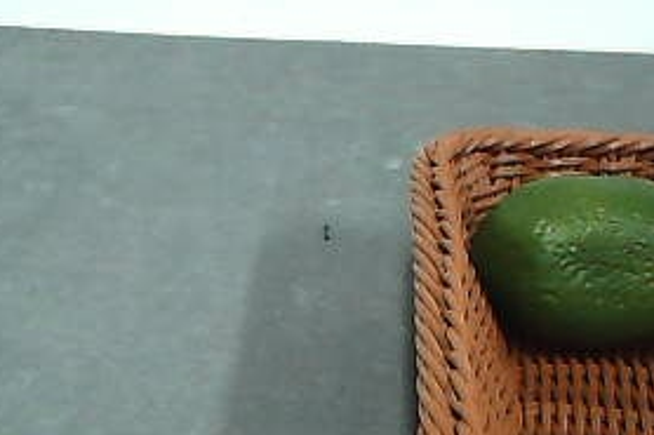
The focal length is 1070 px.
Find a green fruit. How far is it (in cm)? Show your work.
Position in the image: (589, 259)
Opposite edges: (596, 177), (596, 346)
Apparent size = 346 - 177 = 169 px
Physical size ≈ 5.6 cm
Distance from the camera = focal length · physical size / apparent size = 1070 · 5.6 / 169 = 35.5 cm
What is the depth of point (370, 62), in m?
0.69
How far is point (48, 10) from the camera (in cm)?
72.5
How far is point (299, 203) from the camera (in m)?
0.50
